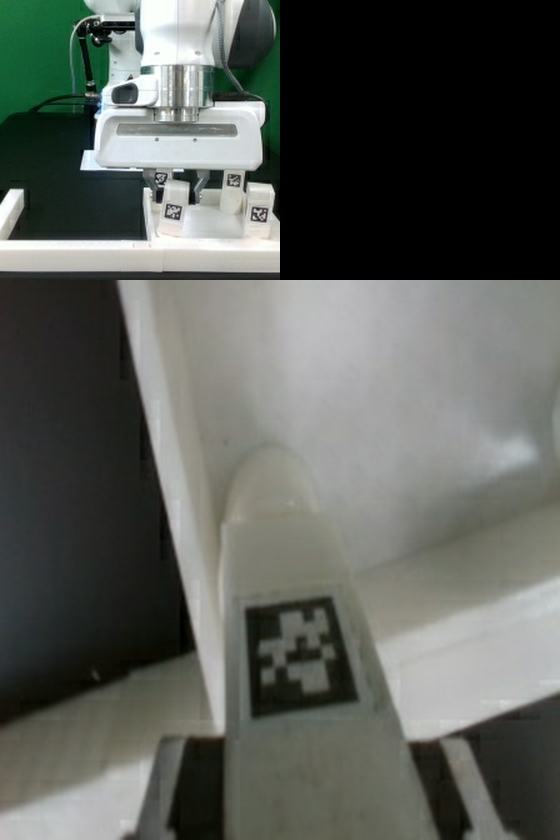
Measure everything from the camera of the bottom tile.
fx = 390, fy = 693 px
Prompt: Estimate how far from the lens pixel [306, 308] is.
Response: 12.2 centimeters

Prompt: How distant is the panel at [376, 393] from pixel [53, 563]?
Response: 11.6 centimeters

Prompt: Please verify whether the lens is less than 6 centimeters from the panel at [376, 393].
Response: no

Prompt: Pixel [58, 621]: less than 30 centimeters from camera?
Response: yes

Prompt: Camera distance of pixel [238, 356]?
Response: 12.4 centimeters

Prompt: Using depth, how far is pixel [306, 308] from pixel [221, 375]?
Response: 2.9 centimeters

Prompt: Between pixel [238, 356] and pixel [46, 426], what's the distance?
Response: 6.3 centimeters

Prompt: How far is pixel [221, 375] from where the picture was taken?
Response: 12.6 centimeters

